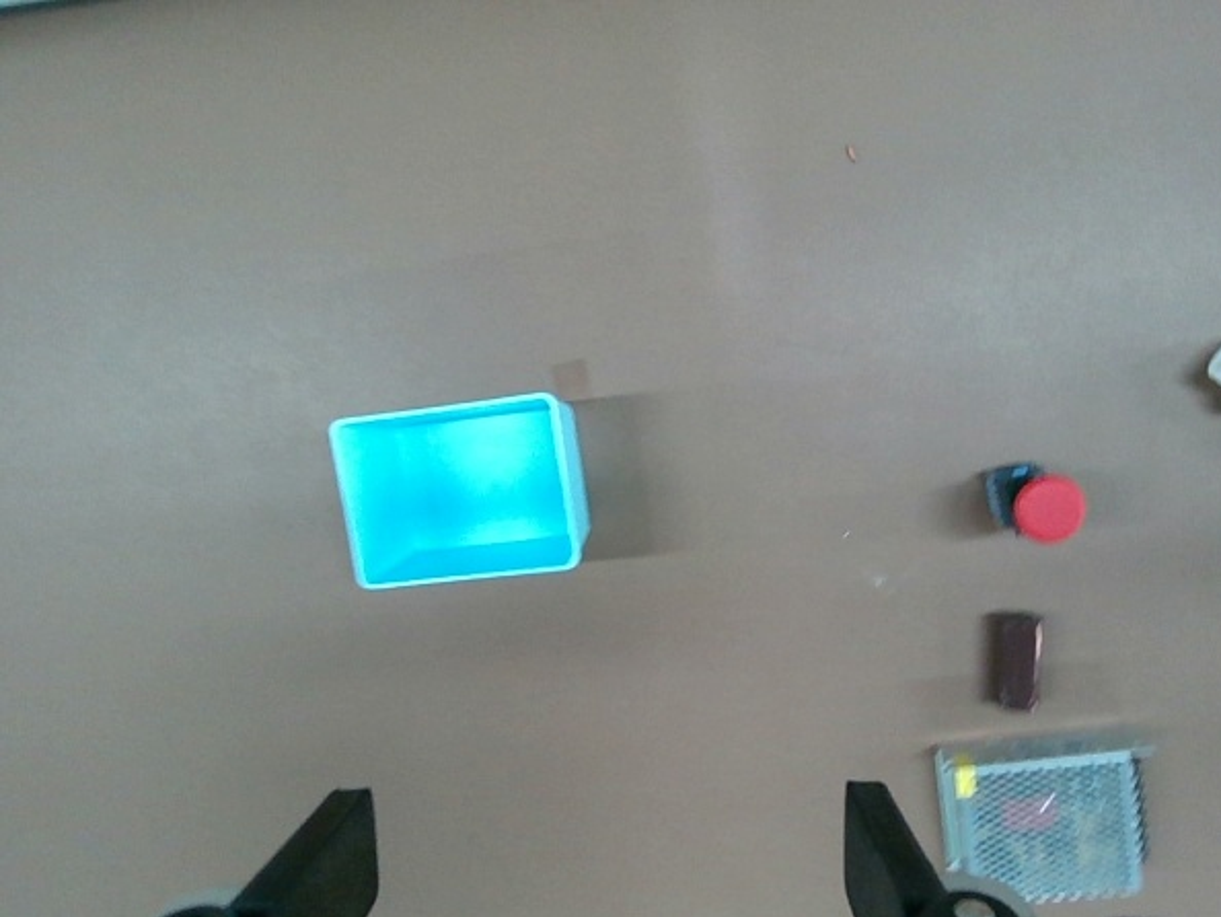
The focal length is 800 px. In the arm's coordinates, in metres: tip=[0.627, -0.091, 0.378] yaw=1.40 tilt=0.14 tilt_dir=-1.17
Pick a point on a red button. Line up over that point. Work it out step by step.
Red button: at (1049, 504)
Going straight down, the gripper lands at: (715, 501)
Offset right in the image: about 0.194 m
Offset up in the image: about 0.010 m
Image right, in the arm's axes = (cos(yaw), sin(yaw)) = (cos(1.40), sin(1.40)) = (0.170, 0.985)
Image up, in the arm's axes = (-sin(yaw), cos(yaw)) = (-0.985, 0.170)
Move = offset right * image right + offset up * image up = 0.194 * (0.170, 0.985) + 0.010 * (-0.985, 0.170) = (0.023, 0.193) m
New position = tip + move = (0.627, -0.091) + (0.023, 0.193) = (0.650, 0.102) m
Distance to move = sqrt(0.023^2 + 0.193^2) = 0.194 m
Lined up already (within 0.02 m)? 0.194 >= 0.02, so no
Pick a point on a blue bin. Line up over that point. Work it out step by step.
Blue bin: at (459, 492)
Going straight down, the gripper lands at: (715, 501)
Offset right in the image: about -0.181 m
Offset up in the image: about 0.005 m
Image right, in the arm's axes = (cos(yaw), sin(yaw)) = (cos(1.40), sin(1.40)) = (0.170, 0.985)
Image up, in the arm's axes = (-sin(yaw), cos(yaw)) = (-0.985, 0.170)
Move = offset right * image right + offset up * image up = -0.181 * (0.170, 0.985) + 0.005 * (-0.985, 0.170) = (-0.036, -0.177) m
New position = tip + move = (0.627, -0.091) + (-0.036, -0.177) = (0.591, -0.268) m
Distance to move = sqrt((-0.036)^2 + (-0.177)^2) = 0.181 m
Lined up already (within 0.02 m)? 0.181 >= 0.02, so no
